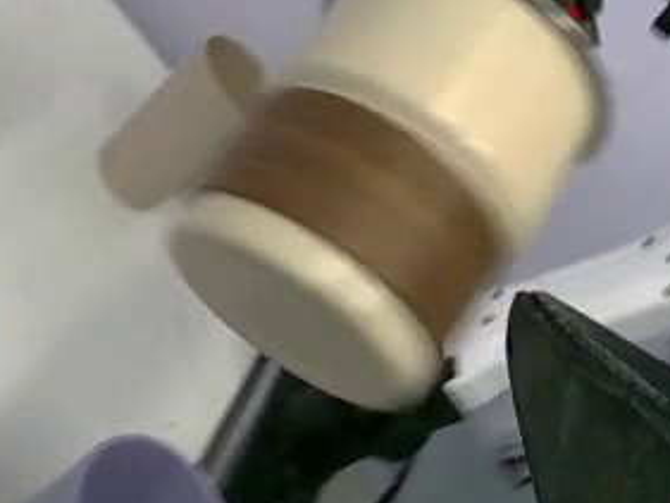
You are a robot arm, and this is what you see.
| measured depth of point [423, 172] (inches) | 7 |
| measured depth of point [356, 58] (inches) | 8 |
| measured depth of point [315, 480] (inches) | 26 |
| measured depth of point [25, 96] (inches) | 26 |
